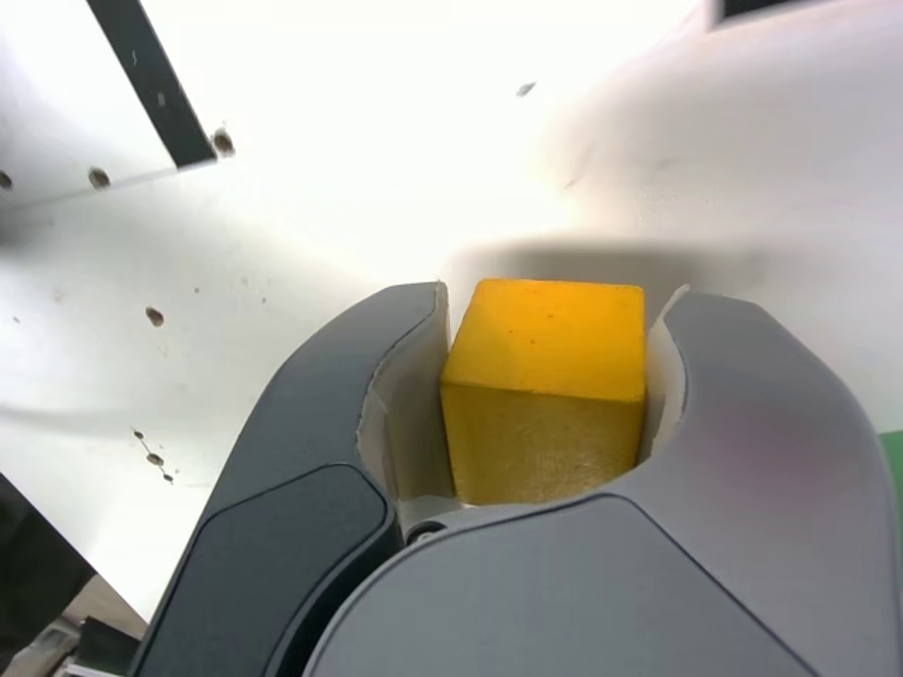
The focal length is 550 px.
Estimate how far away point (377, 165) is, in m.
0.192
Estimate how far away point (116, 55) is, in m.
0.191
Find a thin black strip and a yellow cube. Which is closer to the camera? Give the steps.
Thin black strip: pixel (186, 147), depth ≈ 20.5 cm
Yellow cube: pixel (543, 387), depth ≈ 10.6 cm
Depths: 10.6 < 20.5
Answer: yellow cube
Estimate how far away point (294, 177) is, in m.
0.202
